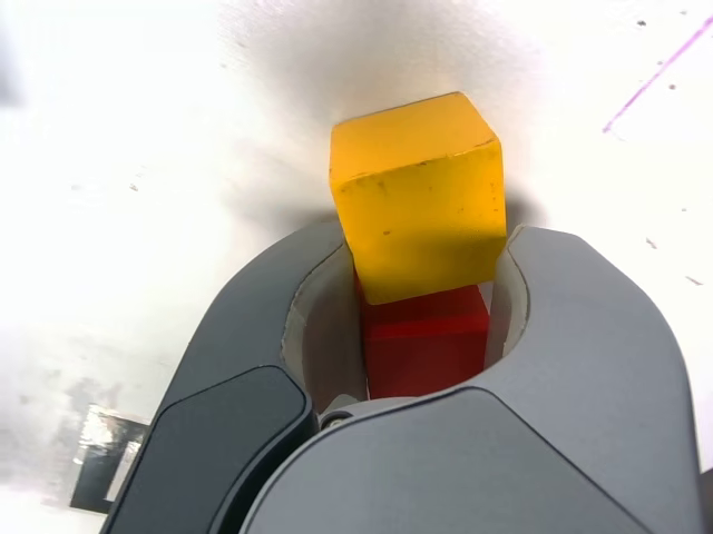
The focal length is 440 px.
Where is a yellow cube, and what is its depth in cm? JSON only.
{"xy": [417, 186], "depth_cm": 9.7}
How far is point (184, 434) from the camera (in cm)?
6.7
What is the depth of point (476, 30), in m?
0.117
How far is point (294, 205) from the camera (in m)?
0.148
